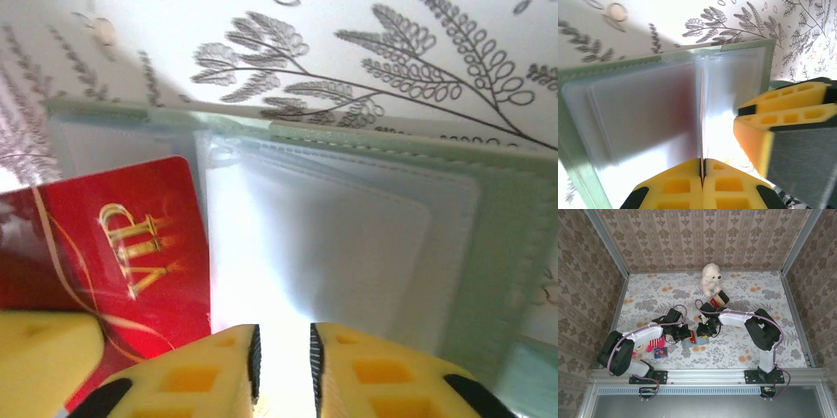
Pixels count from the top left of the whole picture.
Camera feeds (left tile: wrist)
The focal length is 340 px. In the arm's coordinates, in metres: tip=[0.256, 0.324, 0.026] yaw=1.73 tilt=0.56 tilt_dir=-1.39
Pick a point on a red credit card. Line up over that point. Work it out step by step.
Red credit card: at (121, 252)
Going straight down, the gripper lands at: (305, 313)
Gap right in the image: about -0.043 m
Gap up in the image: about 0.023 m
Image right, in the arm's axes = (cos(yaw), sin(yaw)) = (cos(1.73), sin(1.73)) = (-0.159, 0.987)
Image up, in the arm's axes = (-sin(yaw), cos(yaw)) = (-0.987, -0.159)
Move = gap right * image right + gap up * image up = -0.043 * (-0.159, 0.987) + 0.023 * (-0.987, -0.159) = (-0.016, -0.046) m
Target = tip + move = (0.256, 0.324) + (-0.016, -0.046) = (0.240, 0.278) m
Distance to move = sqrt((-0.016)^2 + (-0.046)^2) = 0.049 m
Lined up to begin with (within 0.02 m)? 0.049 >= 0.02, so no
